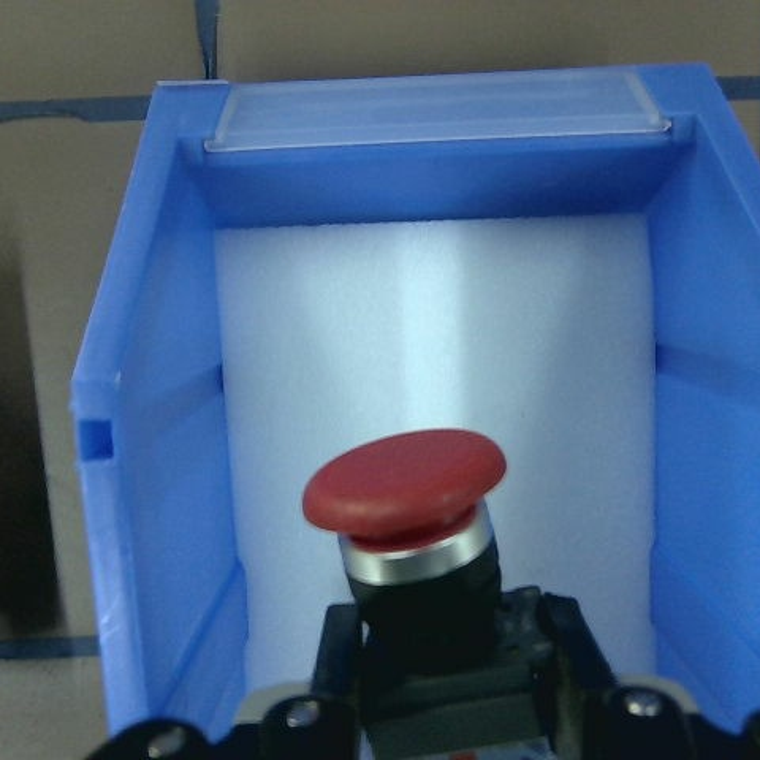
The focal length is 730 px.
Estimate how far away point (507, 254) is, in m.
0.301
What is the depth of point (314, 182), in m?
0.269
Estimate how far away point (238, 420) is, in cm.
30.7
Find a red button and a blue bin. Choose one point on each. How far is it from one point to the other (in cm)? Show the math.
Red button: pixel (401, 491), depth ≈ 13.8 cm
Blue bin: pixel (757, 347), depth ≈ 22.3 cm
Difference across the image ≈ 11.3 cm
Depth difference = 22.3 − 13.8 = 8.5 cm
Total distance = √(difference across the image² + depth difference²) = √(11.3² + 8.5²) = 14.1 cm
